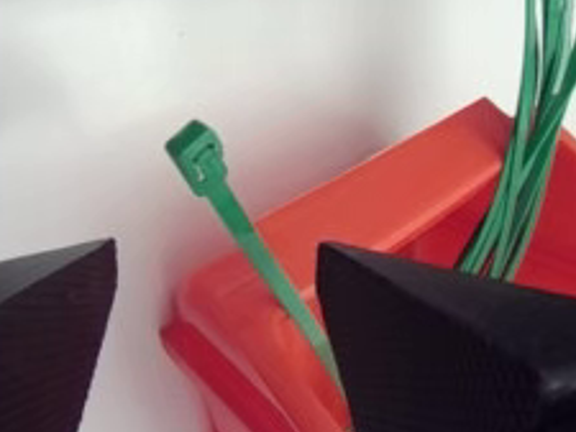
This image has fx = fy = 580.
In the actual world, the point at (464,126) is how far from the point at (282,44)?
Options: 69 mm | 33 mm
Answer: 69 mm
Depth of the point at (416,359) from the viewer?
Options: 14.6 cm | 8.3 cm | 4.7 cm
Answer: 8.3 cm
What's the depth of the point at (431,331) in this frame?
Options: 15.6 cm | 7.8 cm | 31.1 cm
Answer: 7.8 cm
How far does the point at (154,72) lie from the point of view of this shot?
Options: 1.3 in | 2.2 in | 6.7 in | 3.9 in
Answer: 6.7 in
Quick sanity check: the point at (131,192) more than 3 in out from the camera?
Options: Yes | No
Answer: Yes
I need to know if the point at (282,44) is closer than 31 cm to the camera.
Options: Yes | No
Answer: Yes
